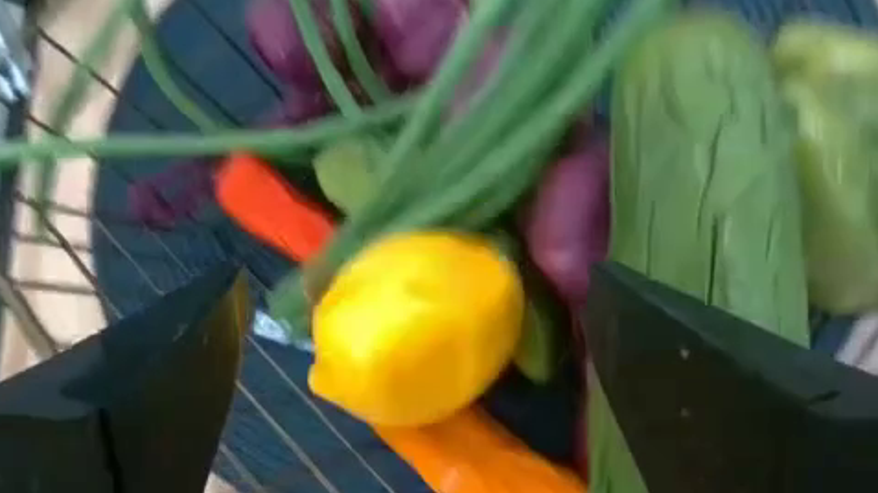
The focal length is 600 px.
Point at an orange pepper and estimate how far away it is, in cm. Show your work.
Location: (280, 208)
Endpoints: (250, 234), (288, 182)
Size in pixels = sqrt((288 - 250)**2 + (234 - 182)**2) = 64 px
Physical size ~ 2.9 cm
Distance = focal length * physical size / size in pixels = 600 * 2.9 / 64 = 27.2 cm
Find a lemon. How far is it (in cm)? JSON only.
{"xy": [416, 326], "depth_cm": 16.2}
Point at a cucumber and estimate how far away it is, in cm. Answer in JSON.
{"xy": [693, 181], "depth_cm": 11.8}
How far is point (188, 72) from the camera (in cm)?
35.2
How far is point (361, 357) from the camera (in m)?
0.165
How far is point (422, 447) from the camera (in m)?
0.174
